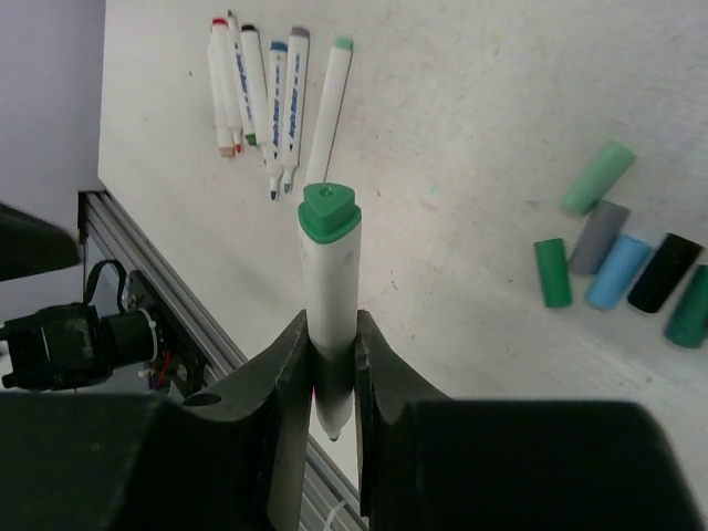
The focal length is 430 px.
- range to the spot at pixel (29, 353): 41.0cm
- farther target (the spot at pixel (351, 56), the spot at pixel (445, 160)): the spot at pixel (351, 56)
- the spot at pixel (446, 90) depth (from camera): 22.7cm
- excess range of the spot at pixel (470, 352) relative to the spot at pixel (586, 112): 5.3cm
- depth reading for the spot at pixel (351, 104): 27.5cm
